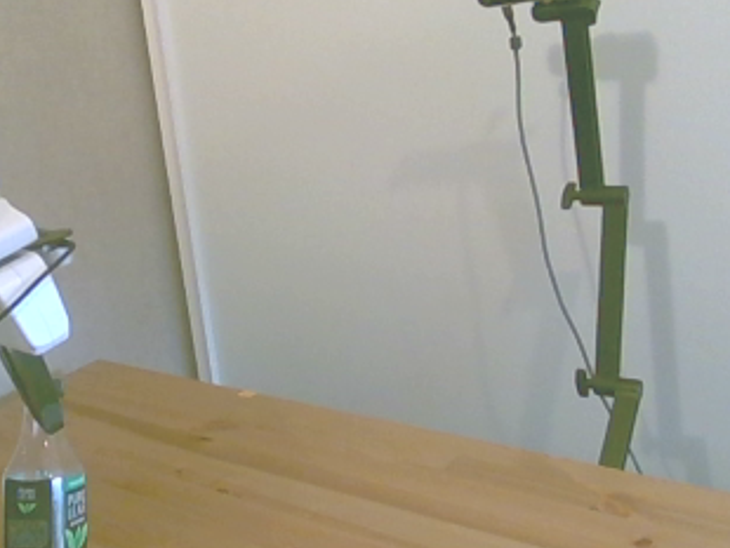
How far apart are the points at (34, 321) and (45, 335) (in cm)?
1.5
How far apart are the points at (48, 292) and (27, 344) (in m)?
0.044
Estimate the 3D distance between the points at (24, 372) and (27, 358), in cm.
1.3
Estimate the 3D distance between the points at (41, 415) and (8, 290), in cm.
15.7
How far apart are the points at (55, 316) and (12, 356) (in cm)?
9.4
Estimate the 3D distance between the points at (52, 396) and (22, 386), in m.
0.028
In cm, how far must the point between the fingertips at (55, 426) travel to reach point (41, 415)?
2.5
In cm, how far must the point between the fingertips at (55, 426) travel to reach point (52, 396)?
3.4
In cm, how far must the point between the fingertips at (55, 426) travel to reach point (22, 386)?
5.0
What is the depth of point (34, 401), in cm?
81.3
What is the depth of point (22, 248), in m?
0.728
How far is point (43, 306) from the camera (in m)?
0.725
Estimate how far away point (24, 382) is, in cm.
80.8
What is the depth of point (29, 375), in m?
0.806
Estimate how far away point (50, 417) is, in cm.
82.7
